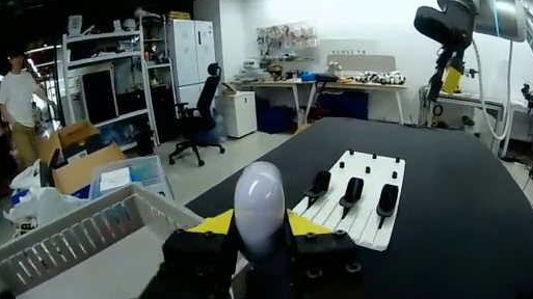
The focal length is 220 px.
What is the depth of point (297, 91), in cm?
338.9
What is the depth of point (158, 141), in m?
2.96
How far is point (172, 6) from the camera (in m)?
3.62
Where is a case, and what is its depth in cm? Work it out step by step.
Location: (261, 197)
Endpoints: (234, 207), (285, 207)
Apparent span = 285 - 234 = 51 px
Physical span ≈ 2.2 cm
Distance from the camera = focal length · physical span / apparent span = 220 · 2.2 / 51 = 9.5 cm
